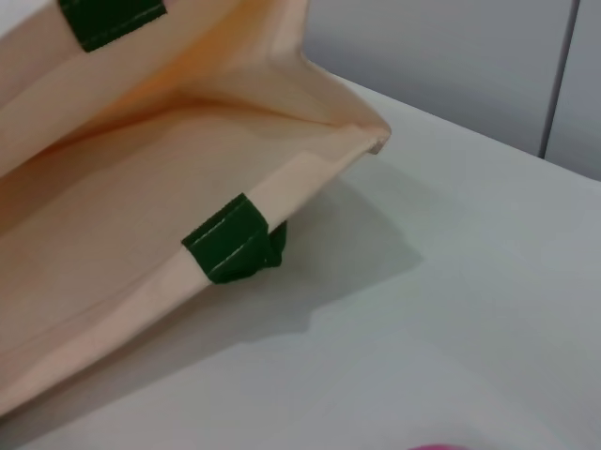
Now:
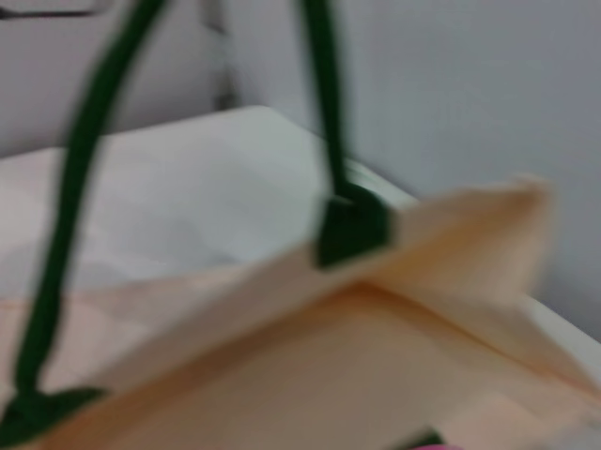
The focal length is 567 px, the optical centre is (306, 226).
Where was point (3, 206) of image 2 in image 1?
out of view
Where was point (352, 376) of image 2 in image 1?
[180, 183]
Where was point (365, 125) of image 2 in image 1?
out of view
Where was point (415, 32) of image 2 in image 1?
out of view
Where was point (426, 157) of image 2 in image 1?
out of view
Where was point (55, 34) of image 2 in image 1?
out of view
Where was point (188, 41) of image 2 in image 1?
out of view
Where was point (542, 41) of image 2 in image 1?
out of view
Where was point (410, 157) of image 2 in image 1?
out of view
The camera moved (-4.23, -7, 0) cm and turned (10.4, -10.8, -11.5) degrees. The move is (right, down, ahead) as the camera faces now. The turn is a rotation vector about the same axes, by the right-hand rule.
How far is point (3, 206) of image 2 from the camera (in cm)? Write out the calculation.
In image 1: out of view, so can't triangulate
Estimated depth: about 58.3 cm
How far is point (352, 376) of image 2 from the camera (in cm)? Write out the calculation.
In image 1: (180, 183)
Lens distortion: small
With the camera's turn undone = (180, 183) rotated by (-10.4, 10.8, 11.5) degrees = (289, 272)
Parallax in y = 272 - 376 = -104 px
Pixels from centre = 272 - 226 = 46 px
Depth = (focal length * move down - pixels from centre * move ahead) / parallax = (567 * (-7) - 46 * 0) / (-104) = (-3969 - 0) / (-104) = -3969 / (-104) = 38.2 cm
